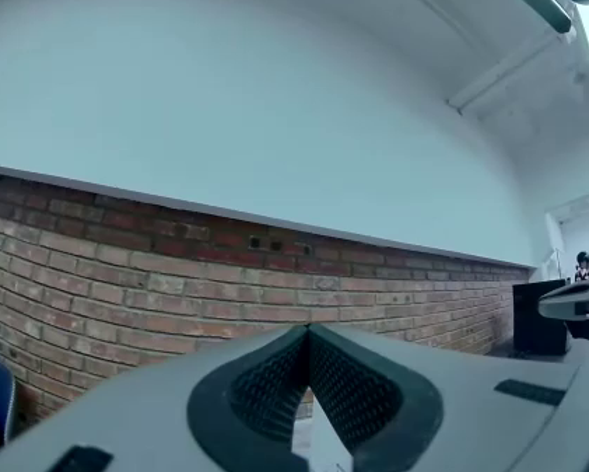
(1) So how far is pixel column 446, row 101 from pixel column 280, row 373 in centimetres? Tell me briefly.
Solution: About 230.3 cm.
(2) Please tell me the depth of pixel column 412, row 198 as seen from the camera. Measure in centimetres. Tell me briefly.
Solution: About 89.1 cm.
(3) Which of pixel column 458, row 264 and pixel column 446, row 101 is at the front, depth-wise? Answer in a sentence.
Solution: Pixel column 458, row 264 is nearer.
